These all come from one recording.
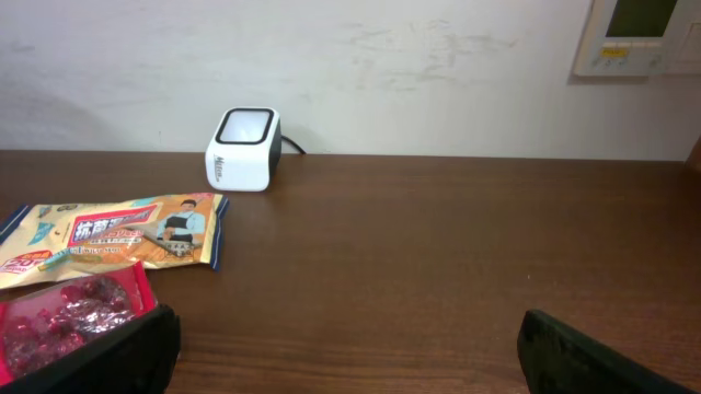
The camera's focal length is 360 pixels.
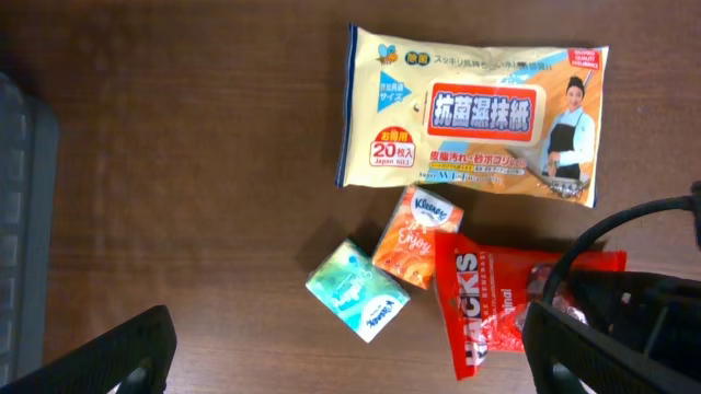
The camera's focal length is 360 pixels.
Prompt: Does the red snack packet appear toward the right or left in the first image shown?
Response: Left.

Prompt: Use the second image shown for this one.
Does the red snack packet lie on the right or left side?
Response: Right.

